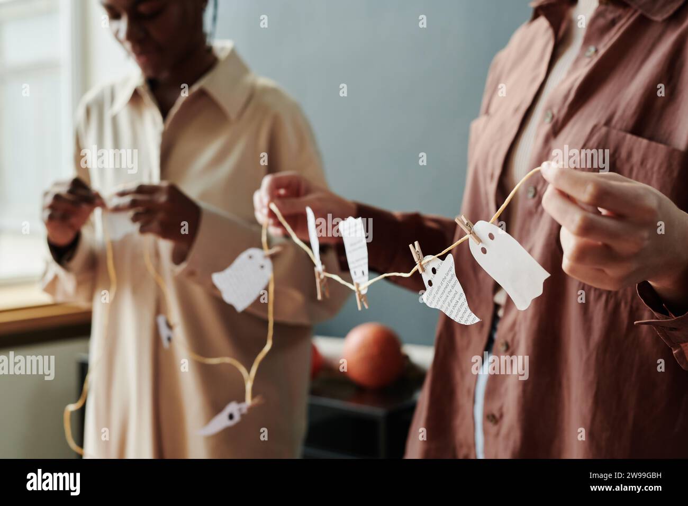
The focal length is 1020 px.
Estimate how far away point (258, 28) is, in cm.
256.4
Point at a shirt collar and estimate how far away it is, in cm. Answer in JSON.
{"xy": [213, 83], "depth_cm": 175.5}
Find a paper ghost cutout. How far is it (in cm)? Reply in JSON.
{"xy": [508, 263], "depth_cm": 117.5}
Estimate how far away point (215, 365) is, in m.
1.738
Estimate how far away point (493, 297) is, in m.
1.472
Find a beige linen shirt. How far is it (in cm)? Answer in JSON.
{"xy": [198, 310], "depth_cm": 174.6}
